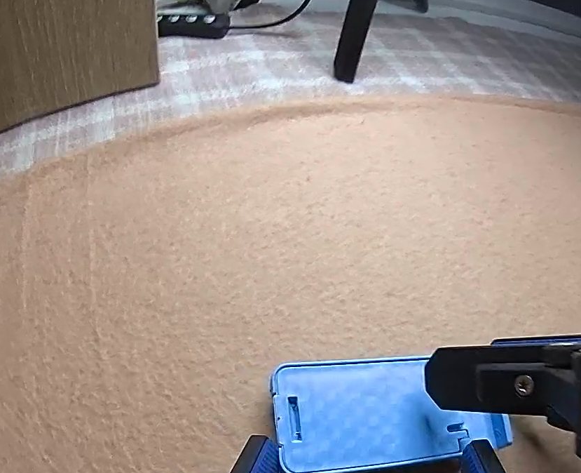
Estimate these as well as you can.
Input: What depth would a depth sensor at the camera report for the spot at pixel (256,128)? A rough figure will do. Spell it out.
Output: Twenty-two centimetres
Input: If I'm looking through this camera, how far away is the spot at pixel (210,74)? A rough figure will do. Spell it out.
Output: Twenty-six centimetres
Input: Which one is farther, camera-wise: the spot at pixel (531,450) or the spot at pixel (74,216)?
Output: The spot at pixel (74,216)
